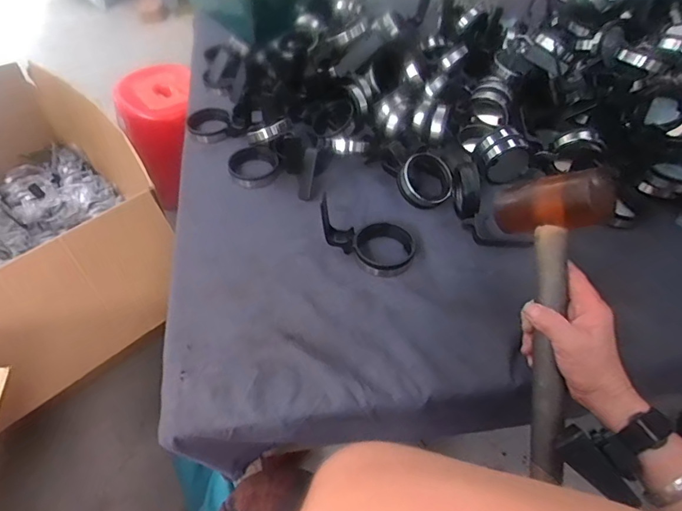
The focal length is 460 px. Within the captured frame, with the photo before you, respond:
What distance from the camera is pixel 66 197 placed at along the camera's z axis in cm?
103.7

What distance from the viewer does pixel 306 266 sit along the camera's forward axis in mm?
542

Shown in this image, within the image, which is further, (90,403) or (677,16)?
(90,403)

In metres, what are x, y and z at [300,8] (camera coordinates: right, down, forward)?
(-0.080, -0.482, 0.896)

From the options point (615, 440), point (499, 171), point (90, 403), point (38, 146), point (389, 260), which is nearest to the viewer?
point (615, 440)

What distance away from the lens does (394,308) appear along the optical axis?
1.667 feet

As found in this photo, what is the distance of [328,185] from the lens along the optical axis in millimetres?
637

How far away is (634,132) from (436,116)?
0.256 meters

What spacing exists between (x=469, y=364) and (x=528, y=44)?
0.527m

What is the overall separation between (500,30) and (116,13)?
1895mm

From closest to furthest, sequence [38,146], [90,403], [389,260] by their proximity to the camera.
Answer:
[389,260] < [90,403] < [38,146]

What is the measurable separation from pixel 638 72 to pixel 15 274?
0.922m

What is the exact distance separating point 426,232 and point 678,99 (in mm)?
400

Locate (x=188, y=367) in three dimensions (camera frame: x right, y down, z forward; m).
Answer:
(-0.154, 0.113, 0.455)

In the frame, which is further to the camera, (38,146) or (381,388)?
(38,146)

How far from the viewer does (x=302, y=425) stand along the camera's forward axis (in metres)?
0.436

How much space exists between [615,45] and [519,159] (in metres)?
0.213

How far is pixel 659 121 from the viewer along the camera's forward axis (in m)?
0.675

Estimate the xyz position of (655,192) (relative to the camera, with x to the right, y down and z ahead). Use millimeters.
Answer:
(399, -80, 599)

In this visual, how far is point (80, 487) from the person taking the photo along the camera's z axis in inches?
32.02

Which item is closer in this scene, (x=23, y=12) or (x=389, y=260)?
(x=389, y=260)

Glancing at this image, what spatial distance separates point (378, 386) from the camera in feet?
1.464

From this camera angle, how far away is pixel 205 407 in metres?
0.427
